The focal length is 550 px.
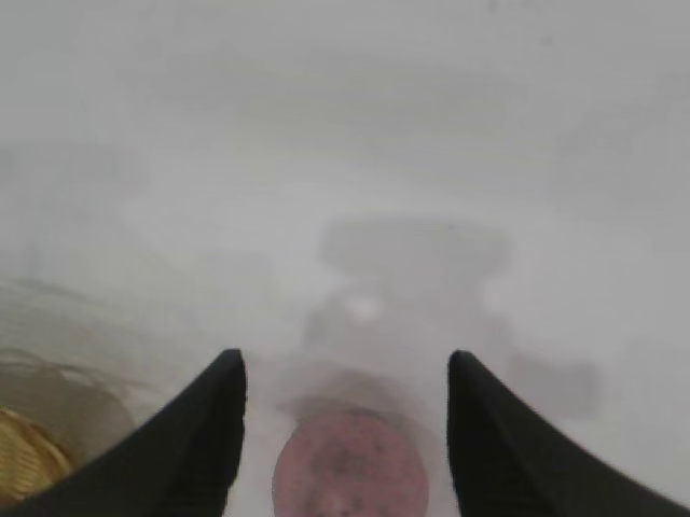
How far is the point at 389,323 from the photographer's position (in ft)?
0.807

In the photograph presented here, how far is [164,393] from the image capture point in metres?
0.256

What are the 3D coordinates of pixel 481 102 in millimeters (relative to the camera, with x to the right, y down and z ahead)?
(60, -65, 252)

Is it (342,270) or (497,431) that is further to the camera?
(342,270)

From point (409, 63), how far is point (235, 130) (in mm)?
88

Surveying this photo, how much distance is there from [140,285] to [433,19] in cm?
18.6

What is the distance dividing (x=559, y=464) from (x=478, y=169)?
7.25 inches

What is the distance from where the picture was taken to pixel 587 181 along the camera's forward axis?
0.242 metres

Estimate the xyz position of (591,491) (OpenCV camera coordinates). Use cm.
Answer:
(3.1, 3.2, 7.2)

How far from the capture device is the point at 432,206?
250mm

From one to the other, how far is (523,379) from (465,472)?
13.9 cm

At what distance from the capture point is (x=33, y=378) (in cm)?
26.6

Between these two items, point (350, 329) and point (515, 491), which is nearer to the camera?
point (515, 491)

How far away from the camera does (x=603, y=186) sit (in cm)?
24.1

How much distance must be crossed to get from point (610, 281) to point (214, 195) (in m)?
0.182

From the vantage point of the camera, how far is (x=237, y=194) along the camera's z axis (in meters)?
0.263

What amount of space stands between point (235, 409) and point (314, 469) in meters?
0.130

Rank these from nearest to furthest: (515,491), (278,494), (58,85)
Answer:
(515,491) → (278,494) → (58,85)

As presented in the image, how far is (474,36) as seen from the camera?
0.256m

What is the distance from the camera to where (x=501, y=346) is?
0.239m

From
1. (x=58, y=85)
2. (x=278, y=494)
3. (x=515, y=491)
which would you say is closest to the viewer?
(x=515, y=491)

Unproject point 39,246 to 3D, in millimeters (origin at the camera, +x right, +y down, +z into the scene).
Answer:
(-151, 0, 273)

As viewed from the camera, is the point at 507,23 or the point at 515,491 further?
the point at 507,23
